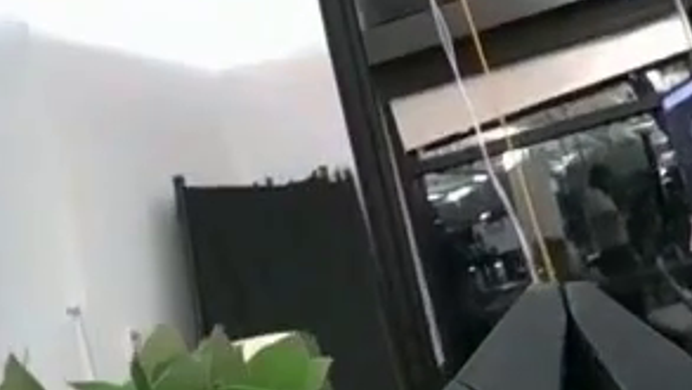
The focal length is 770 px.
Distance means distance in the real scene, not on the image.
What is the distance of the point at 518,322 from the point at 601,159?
3.803 meters

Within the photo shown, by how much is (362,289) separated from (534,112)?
1232 mm

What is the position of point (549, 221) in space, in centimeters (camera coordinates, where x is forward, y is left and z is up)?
(379.8, -103.6, -13.2)

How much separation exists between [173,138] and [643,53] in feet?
7.347

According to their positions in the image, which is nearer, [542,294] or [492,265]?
[542,294]

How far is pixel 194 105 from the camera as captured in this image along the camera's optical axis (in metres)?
3.874

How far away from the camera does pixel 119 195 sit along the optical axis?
3.406 meters

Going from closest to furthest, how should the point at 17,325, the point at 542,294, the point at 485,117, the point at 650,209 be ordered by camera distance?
1. the point at 542,294
2. the point at 17,325
3. the point at 650,209
4. the point at 485,117

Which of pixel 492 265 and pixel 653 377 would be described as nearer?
pixel 653 377

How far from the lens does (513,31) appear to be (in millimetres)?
3765

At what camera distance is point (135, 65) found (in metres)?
3.690

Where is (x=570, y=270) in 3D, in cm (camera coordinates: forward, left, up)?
(374.7, -113.3, -38.2)

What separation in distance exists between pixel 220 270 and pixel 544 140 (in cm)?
166.5

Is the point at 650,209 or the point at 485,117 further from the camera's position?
the point at 485,117

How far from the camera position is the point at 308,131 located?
3.996m

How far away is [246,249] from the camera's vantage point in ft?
11.593

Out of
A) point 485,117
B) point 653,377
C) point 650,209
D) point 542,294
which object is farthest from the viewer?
point 485,117

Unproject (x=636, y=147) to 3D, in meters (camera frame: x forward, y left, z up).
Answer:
(3.595, -1.429, 0.232)

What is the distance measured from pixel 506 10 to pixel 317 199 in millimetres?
1316

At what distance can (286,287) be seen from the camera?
3.537 m

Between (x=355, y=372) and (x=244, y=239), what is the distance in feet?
2.509

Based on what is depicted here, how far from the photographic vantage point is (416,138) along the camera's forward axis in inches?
158.40

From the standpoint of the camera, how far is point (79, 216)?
3243mm
